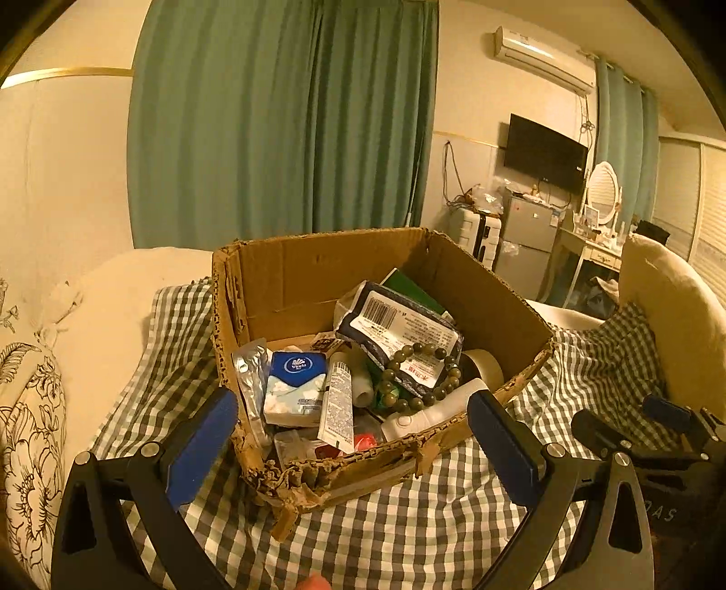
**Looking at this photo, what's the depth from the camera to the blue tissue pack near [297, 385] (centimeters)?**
23 centimeters

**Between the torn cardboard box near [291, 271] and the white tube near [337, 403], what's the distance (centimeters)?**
16 centimeters

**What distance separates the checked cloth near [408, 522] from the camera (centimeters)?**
19 centimeters

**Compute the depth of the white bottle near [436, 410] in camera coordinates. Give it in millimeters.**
211 millimeters

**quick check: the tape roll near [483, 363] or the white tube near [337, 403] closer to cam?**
the white tube

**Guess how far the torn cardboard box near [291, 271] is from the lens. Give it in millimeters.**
301 millimeters

